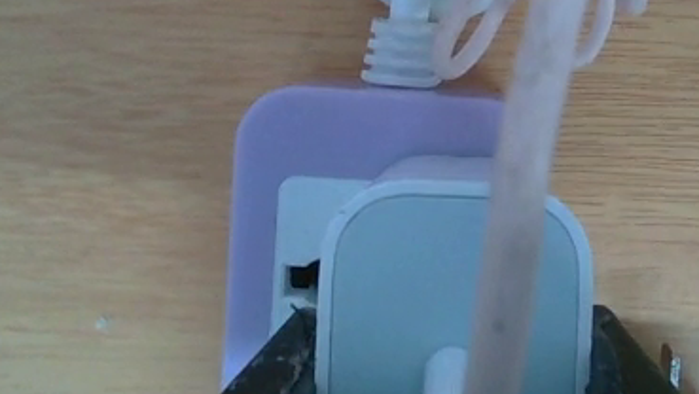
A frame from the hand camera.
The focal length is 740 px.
1. What is the purple power strip's position relative to the fingertips, in the tool frame?
Travel 21mm to the left, 15mm up and 30mm forward.
